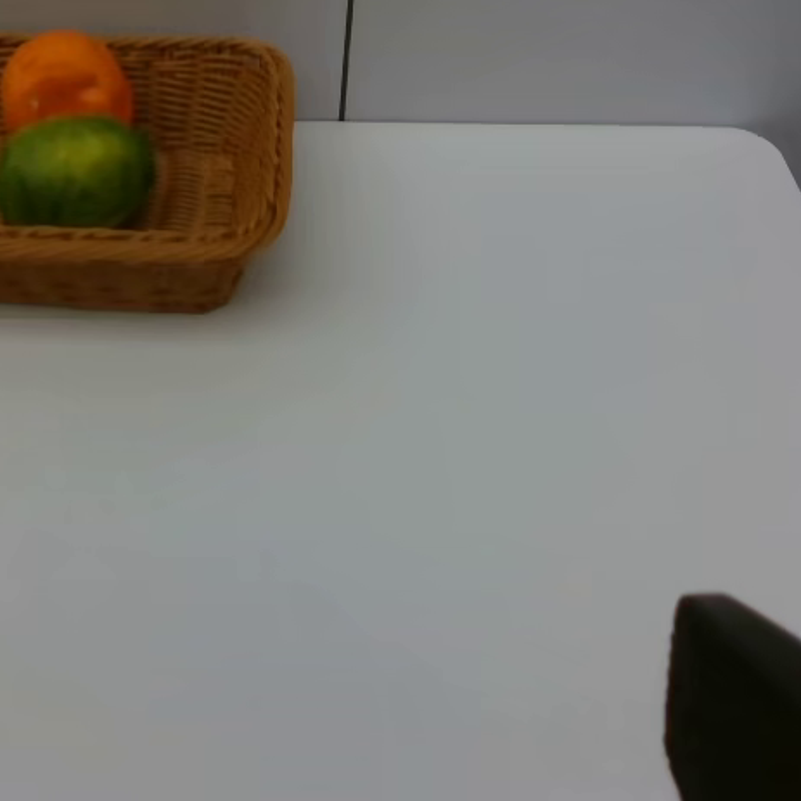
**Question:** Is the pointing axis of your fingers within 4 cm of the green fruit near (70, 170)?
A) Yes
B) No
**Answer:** B) No

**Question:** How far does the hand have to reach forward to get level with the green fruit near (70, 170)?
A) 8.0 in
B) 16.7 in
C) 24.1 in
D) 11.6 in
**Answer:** B) 16.7 in

